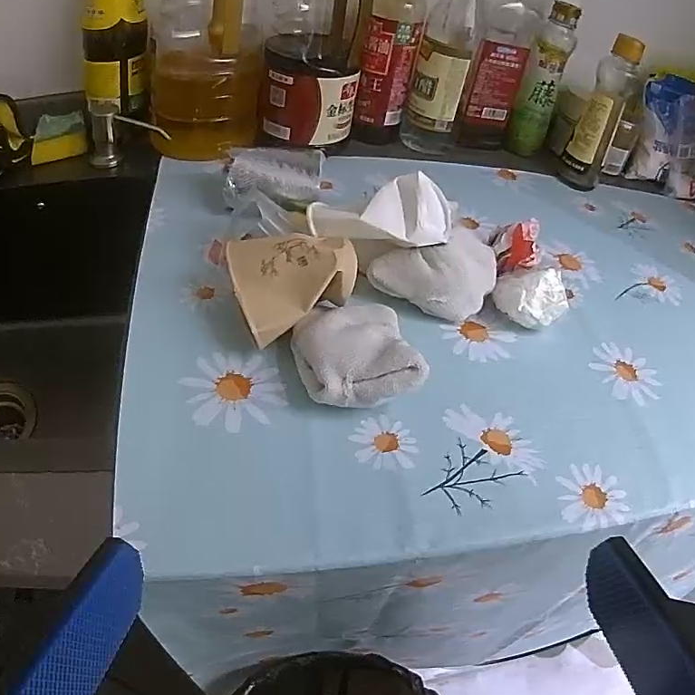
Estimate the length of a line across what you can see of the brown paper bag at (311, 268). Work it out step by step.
Actual size ~ 8.2 cm
Edges: (236, 298), (355, 252)
Size in pixels = sqrt((355 - 236)**2 + (298 - 252)**2) = 128 px
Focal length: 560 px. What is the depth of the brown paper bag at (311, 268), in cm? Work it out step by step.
Depth = focal length * actual size / size in pixels = 560 * 8.2 / 128 = 35.9 cm
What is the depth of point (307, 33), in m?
0.467
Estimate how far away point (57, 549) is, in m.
0.267
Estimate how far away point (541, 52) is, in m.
0.538
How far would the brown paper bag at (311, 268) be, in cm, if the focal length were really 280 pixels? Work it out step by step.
Depth = focal length * actual size / size in pixels = 280 * 8.2 / 128 = 17.9 cm
